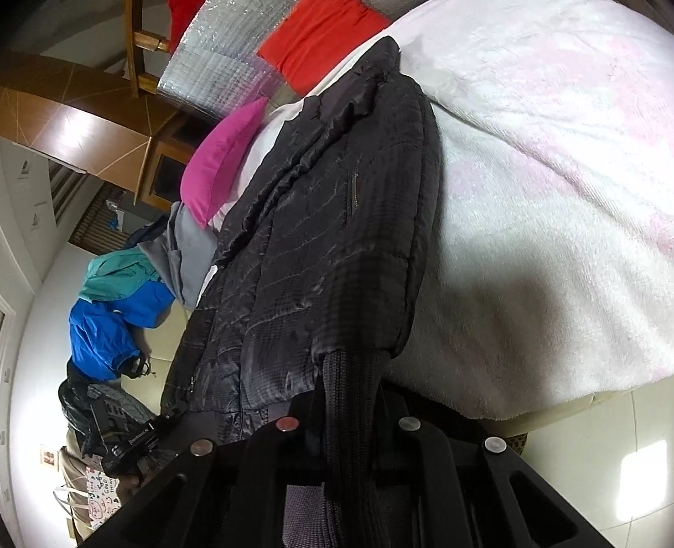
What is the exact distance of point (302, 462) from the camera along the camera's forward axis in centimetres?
7.0

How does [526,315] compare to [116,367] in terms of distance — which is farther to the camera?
[116,367]

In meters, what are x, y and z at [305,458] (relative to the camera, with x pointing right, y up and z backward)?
(-0.010, -0.056, -0.072)

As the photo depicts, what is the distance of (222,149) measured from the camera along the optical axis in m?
0.641

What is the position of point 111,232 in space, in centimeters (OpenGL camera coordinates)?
(-431.9, 88.8, -407.6)

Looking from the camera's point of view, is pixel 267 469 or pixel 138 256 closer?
pixel 267 469

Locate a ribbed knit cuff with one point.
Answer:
(352, 374)

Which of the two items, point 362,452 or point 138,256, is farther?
point 138,256

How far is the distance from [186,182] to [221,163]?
0.158 metres

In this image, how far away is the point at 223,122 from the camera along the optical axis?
666 mm

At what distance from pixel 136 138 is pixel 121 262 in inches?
21.71

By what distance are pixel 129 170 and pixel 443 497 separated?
154.7 cm

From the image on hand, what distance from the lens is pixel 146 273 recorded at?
90.7 centimetres

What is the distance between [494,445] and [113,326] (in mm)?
1051

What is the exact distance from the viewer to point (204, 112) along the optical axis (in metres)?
1.041

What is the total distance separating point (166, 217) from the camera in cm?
108.1

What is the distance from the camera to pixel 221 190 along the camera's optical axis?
69.9 cm

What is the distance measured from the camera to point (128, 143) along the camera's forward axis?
2.981ft
